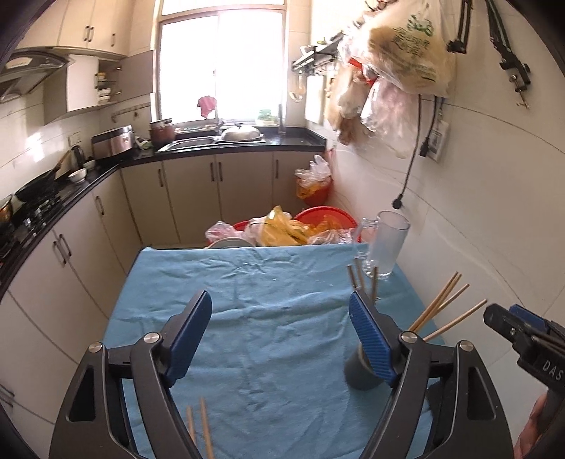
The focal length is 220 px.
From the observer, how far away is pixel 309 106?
1419mm

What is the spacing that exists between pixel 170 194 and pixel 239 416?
1.439 m

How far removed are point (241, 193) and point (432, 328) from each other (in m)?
1.330

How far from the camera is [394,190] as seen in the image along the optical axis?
68.0 centimetres

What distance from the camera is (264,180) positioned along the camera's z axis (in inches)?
55.53

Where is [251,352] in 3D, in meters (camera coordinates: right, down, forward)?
(-0.050, 0.202, 0.334)

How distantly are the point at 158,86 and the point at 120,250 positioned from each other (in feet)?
4.703

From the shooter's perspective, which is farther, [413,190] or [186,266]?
[413,190]

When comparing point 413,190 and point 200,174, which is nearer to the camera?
point 413,190

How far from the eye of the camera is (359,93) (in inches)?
27.45

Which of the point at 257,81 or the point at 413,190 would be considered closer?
the point at 413,190

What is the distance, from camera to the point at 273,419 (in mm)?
236

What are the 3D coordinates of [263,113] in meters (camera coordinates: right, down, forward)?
(-0.149, -1.033, 1.635)

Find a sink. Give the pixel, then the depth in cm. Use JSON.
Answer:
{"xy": [190, 142], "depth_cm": 142.2}

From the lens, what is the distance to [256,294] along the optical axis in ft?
1.448

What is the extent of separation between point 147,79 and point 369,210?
1979 mm

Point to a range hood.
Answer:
(31, 71)

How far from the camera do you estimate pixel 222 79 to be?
146.0 centimetres

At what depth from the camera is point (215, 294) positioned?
0.432 meters

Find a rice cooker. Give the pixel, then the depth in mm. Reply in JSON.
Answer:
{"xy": [113, 141], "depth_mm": 1024}
